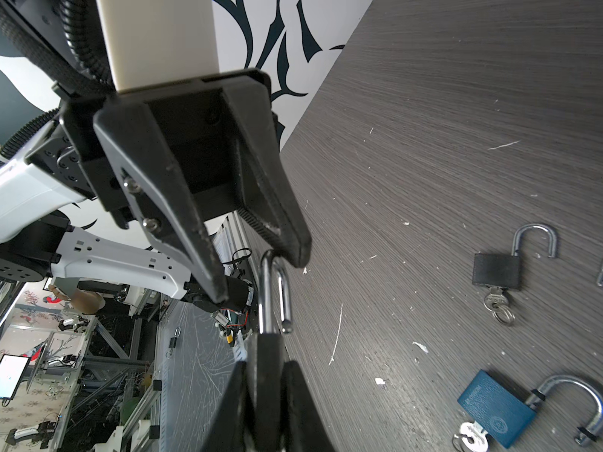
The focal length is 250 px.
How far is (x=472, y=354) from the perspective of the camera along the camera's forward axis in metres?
0.254

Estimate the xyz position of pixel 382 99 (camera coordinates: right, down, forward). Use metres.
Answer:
(0.130, -0.198, 0.450)

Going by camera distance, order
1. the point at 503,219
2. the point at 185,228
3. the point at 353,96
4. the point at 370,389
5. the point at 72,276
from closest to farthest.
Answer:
the point at 185,228 < the point at 503,219 < the point at 370,389 < the point at 72,276 < the point at 353,96

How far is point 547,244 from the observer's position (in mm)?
248

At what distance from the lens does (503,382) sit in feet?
0.768

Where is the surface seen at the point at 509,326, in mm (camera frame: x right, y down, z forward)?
(173, 80, 242)

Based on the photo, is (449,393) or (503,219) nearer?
(449,393)

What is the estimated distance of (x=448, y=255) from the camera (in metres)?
0.297

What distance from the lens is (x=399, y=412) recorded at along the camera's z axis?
0.276 m

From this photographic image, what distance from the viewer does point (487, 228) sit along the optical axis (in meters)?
0.281

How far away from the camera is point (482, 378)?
0.233 m

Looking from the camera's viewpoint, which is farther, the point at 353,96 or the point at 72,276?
the point at 353,96

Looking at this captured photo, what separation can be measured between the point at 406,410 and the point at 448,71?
39.7 cm

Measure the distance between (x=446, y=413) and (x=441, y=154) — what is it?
0.263 metres

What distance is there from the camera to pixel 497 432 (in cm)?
21.6

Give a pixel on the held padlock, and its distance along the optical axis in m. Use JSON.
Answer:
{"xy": [268, 352], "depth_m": 0.076}

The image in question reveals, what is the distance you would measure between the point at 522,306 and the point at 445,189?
0.133 meters

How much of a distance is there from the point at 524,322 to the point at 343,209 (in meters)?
0.247
